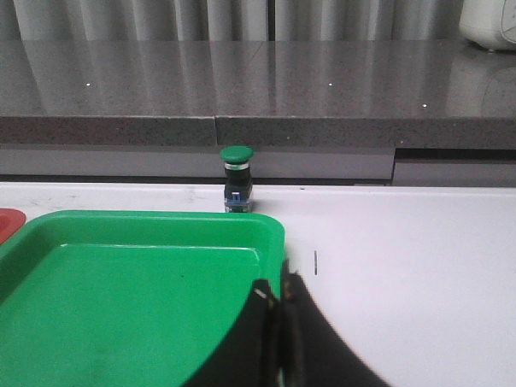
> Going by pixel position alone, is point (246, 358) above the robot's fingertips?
No.
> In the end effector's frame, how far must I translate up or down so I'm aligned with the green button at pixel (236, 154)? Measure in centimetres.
The gripper should go 4.9 cm down.
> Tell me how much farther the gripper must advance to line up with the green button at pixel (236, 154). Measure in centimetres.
35.0 cm ahead.
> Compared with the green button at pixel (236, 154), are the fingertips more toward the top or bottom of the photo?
The fingertips are nearer the bottom of the photo than the green button at pixel (236, 154).
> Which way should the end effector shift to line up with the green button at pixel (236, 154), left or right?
Confirmed: left.
